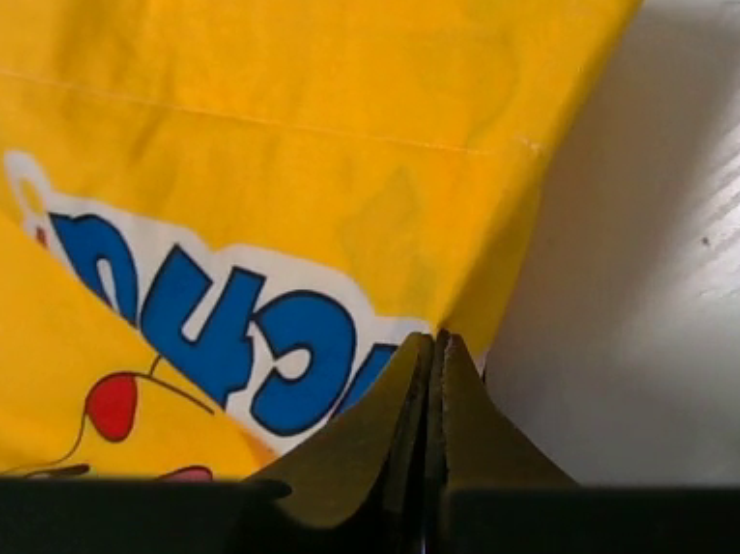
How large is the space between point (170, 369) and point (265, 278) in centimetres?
7.3

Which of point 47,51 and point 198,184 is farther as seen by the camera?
point 47,51

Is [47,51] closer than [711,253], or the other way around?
[711,253]

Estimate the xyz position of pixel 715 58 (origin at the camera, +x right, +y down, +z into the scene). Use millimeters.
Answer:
(80, -51, 166)

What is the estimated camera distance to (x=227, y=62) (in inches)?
10.34

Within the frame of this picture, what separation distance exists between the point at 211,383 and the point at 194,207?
6.0cm

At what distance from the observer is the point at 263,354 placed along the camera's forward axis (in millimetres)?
252

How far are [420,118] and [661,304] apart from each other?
0.282 ft

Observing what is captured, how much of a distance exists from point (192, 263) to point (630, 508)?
24.4cm

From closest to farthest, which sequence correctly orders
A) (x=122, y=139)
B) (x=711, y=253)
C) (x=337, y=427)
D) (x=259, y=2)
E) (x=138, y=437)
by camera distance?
1. (x=337, y=427)
2. (x=711, y=253)
3. (x=259, y=2)
4. (x=122, y=139)
5. (x=138, y=437)

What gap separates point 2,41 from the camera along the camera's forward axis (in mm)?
294

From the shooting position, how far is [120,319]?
1.045ft

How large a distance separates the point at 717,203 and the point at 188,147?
176 millimetres

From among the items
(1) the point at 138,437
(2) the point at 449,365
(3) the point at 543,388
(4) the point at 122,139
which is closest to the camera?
(2) the point at 449,365

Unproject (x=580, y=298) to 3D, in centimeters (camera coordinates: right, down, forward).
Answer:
(5.5, 0.6, 19.2)

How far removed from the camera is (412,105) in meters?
0.218

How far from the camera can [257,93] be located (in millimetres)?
255

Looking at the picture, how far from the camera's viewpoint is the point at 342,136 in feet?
0.768

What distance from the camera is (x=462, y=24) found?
20.5cm

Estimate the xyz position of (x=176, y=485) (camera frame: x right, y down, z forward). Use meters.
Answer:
(-0.009, 0.010, 0.036)

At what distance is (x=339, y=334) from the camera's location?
234mm

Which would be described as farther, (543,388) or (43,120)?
(43,120)

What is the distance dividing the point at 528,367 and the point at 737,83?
9.0 cm
